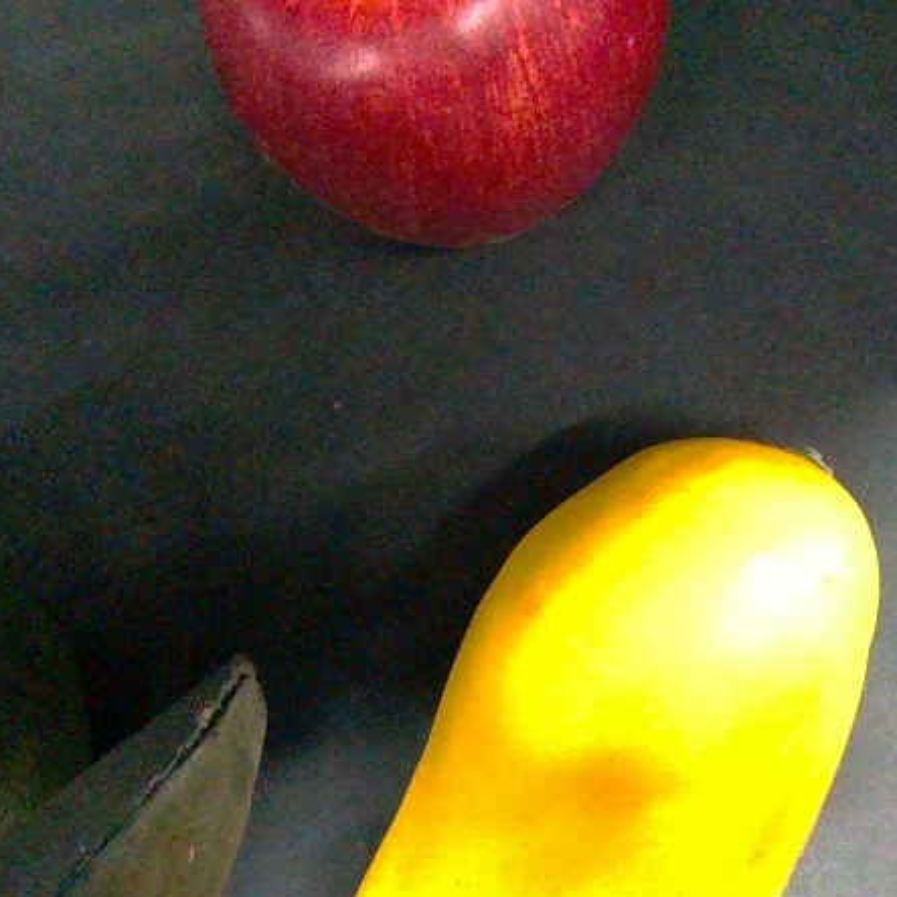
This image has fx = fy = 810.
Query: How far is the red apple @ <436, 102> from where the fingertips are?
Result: around 8.8 centimeters
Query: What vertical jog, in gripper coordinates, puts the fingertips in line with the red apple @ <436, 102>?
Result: up 6.0 centimeters
